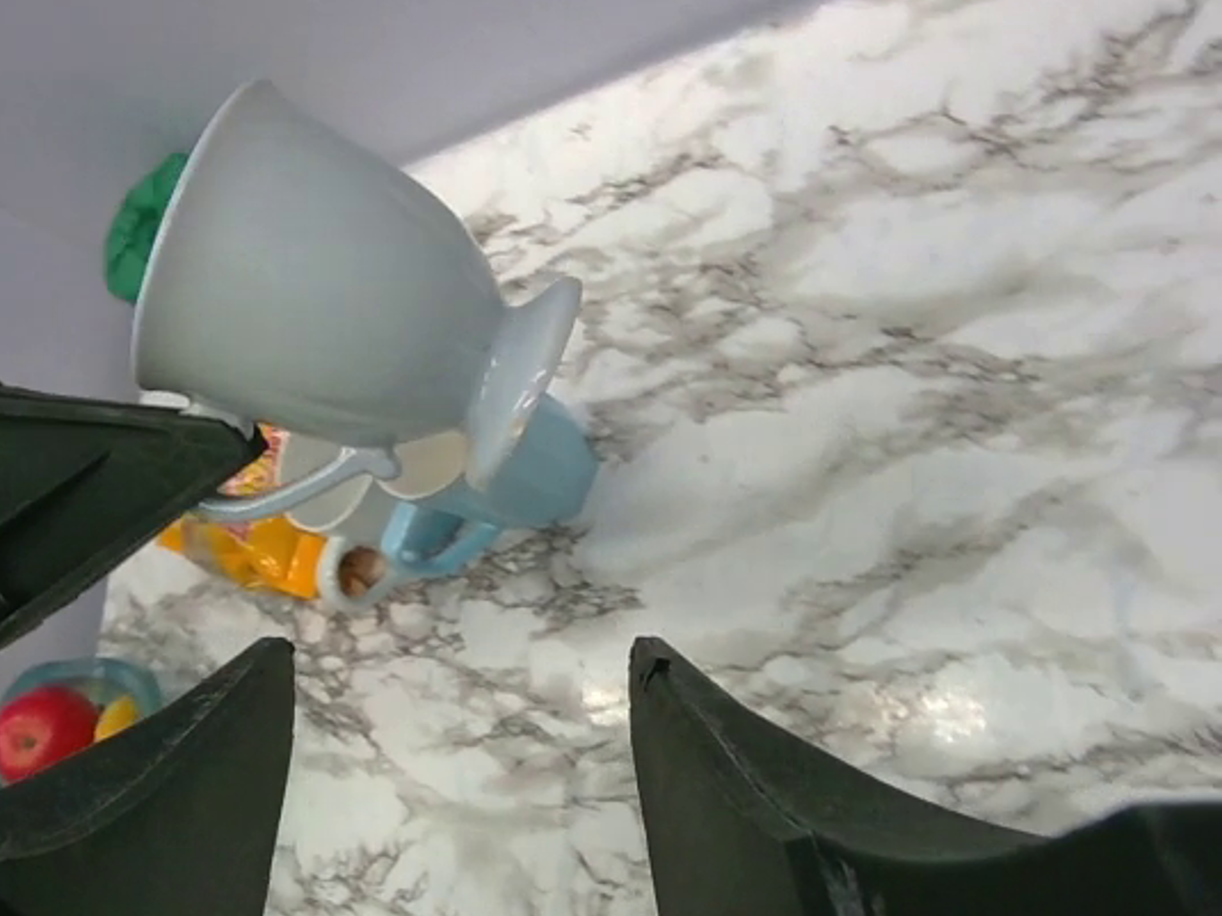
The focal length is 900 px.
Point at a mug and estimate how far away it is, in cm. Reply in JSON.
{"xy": [320, 302], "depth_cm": 20.8}
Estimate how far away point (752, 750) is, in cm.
9.4
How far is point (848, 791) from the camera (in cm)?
8.2
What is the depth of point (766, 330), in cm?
45.9
